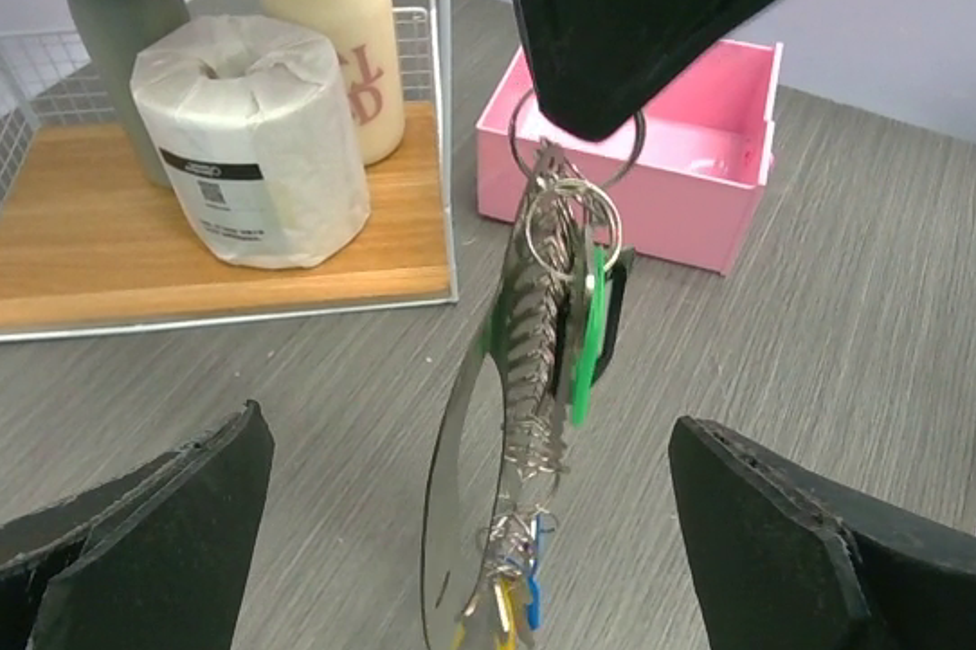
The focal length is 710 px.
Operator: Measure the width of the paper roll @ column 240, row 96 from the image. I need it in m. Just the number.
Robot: 0.10
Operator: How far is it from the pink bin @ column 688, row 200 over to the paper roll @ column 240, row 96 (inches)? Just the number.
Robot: 10
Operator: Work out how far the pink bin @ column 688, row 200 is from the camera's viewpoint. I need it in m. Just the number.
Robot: 0.41
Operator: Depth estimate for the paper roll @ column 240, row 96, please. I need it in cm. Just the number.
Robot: 35
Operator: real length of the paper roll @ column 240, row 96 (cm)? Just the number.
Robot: 14
